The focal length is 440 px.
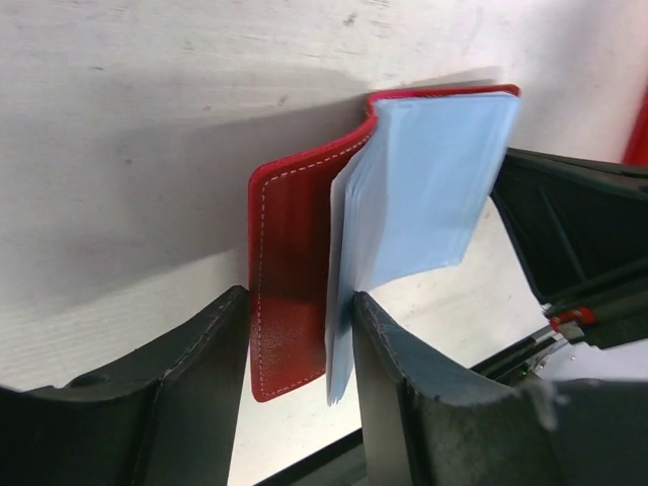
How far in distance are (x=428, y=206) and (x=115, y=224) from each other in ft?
0.447

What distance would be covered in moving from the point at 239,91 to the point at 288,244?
49 mm

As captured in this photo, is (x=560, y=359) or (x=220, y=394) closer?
(x=220, y=394)

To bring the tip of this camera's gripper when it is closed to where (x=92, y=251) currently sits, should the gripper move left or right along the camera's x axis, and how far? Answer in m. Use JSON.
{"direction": "left", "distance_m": 0.063}

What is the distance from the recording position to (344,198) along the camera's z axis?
126 millimetres

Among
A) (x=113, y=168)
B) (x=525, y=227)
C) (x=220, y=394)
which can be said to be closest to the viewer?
(x=220, y=394)

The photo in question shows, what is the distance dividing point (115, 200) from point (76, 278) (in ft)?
0.095

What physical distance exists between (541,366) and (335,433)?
0.394 meters

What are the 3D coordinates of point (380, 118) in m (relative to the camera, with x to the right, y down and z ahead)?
(0.021, -0.046, 0.164)

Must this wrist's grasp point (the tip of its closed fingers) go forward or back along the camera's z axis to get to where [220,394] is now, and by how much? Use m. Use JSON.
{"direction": "back", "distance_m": 0.050}

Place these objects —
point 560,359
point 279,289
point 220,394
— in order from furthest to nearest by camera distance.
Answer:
point 560,359
point 279,289
point 220,394

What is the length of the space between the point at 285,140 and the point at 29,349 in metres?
0.109

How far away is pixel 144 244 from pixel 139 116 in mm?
43

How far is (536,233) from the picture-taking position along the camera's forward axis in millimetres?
209

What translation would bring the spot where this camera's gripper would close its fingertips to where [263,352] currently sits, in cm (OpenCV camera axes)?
(-1.3, 2.1, 0.9)

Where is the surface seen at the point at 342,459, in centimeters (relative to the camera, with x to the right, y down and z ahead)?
(1.6, 18.6, 37.4)

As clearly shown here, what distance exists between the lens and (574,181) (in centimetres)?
18.8

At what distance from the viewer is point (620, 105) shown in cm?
30.6

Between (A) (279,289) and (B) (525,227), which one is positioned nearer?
(A) (279,289)

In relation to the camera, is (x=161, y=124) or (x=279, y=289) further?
(x=279, y=289)

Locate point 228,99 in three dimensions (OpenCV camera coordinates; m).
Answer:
(-0.029, -0.043, 0.133)

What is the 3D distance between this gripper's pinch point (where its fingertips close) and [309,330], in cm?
2.3

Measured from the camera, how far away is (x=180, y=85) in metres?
0.122

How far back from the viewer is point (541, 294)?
0.680ft

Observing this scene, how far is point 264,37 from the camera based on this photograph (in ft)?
0.422

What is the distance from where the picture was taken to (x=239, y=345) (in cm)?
12.2

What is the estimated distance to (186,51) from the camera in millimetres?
118
